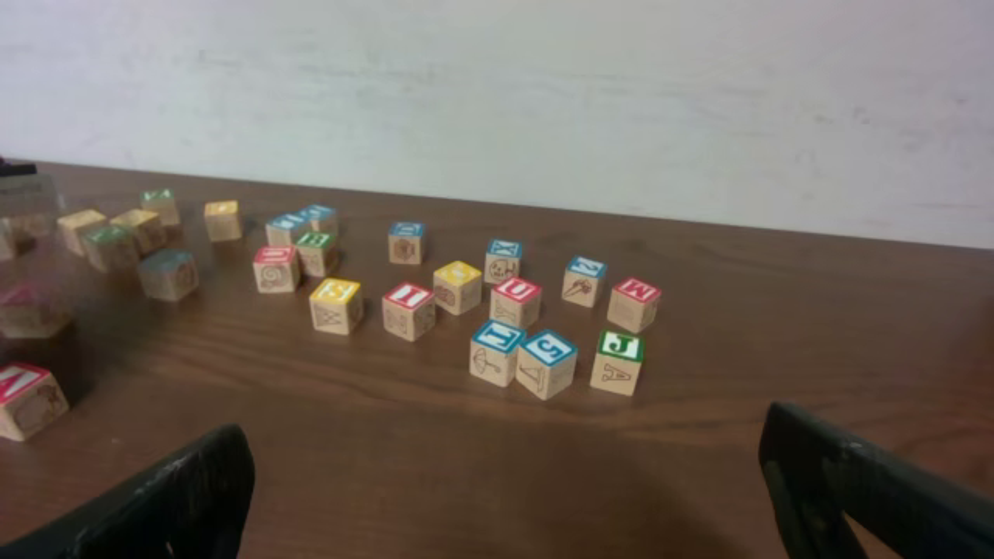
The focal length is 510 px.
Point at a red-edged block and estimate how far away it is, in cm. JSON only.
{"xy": [33, 401], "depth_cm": 29.2}
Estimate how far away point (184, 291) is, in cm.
42.1
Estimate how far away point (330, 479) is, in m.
0.28
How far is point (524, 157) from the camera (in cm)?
59.5
